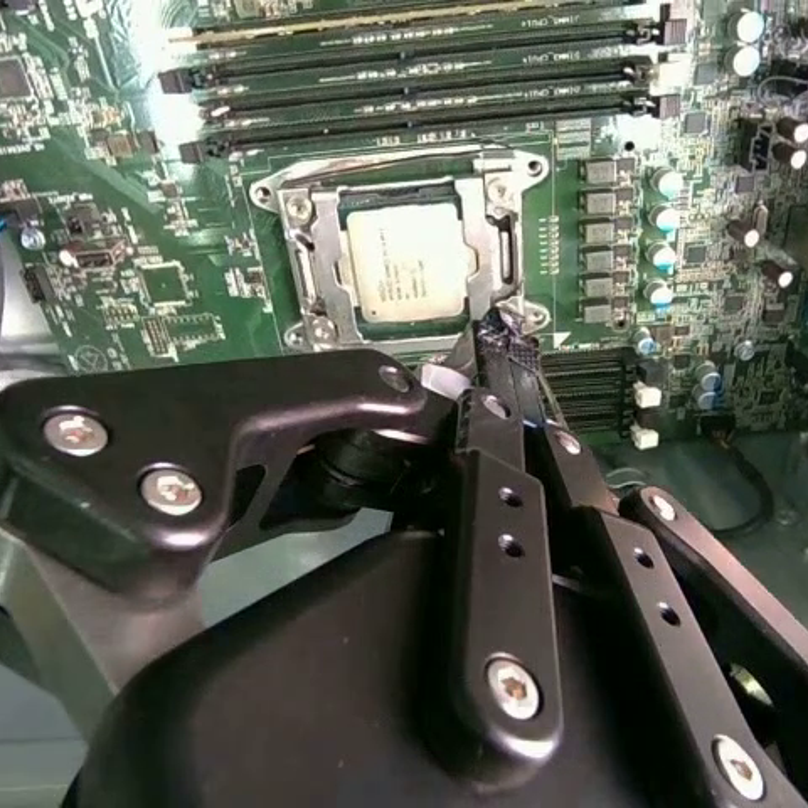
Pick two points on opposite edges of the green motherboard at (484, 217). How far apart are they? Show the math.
Physical size ≈ 27.7 cm
Edge pixels: (5, 217), (788, 217)
Size in the image = 788 - 5 = 783 px
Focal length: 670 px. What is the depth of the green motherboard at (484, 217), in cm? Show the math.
Distance = focal length × physical size / size in the image = 670 × 27.7 / 783 = 23.7 cm
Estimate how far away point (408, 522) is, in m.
0.112
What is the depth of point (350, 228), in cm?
23.0
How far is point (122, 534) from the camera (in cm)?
6.4
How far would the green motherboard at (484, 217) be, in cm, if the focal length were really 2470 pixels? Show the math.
Distance = focal length × physical size / size in the image = 2470 × 27.7 / 783 = 87.4 cm
